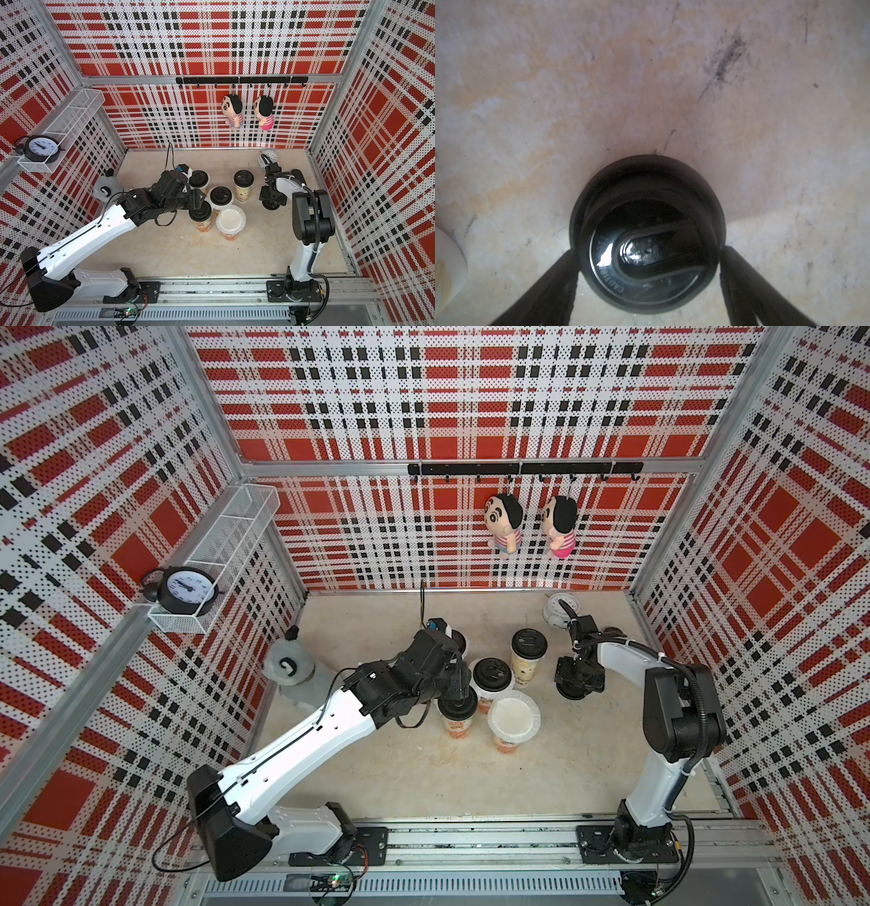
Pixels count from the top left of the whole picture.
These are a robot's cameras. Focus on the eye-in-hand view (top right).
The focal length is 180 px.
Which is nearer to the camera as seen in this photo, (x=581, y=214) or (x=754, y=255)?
(x=581, y=214)

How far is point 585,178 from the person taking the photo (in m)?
0.103

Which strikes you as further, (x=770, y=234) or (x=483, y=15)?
(x=770, y=234)

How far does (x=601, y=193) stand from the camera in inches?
3.80

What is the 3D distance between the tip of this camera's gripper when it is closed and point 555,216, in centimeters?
6.0

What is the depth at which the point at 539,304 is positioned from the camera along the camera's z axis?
0.202 feet

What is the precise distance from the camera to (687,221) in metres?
0.091

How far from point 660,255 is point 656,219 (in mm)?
18

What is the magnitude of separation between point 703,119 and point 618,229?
0.226ft

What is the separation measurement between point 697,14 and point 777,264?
0.147m

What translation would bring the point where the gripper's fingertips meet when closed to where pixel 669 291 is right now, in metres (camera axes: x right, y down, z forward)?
(0.011, 0.013, 0.001)

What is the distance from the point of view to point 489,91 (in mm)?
91

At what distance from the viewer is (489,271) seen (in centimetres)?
11.5

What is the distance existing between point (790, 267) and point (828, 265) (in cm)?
2.6

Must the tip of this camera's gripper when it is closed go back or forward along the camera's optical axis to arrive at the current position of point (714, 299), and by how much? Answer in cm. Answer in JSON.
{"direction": "forward", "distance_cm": 3.3}

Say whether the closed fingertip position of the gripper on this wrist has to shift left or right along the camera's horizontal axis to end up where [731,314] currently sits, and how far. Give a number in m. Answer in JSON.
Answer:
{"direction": "right", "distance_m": 0.038}

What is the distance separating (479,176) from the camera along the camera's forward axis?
0.100m

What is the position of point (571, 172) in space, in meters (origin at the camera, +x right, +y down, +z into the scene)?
(-0.046, 0.005, 0.102)

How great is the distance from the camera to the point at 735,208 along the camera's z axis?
113 millimetres

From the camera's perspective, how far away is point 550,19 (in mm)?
85

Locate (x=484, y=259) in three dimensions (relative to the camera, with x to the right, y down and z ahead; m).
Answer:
(-0.106, 0.057, 0.113)

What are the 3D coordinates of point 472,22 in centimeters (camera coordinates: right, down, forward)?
(-8.6, -6.2, 8.3)

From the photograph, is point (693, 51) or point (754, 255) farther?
point (754, 255)

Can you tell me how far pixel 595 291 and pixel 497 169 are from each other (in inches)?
3.23

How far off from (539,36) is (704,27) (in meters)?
0.080
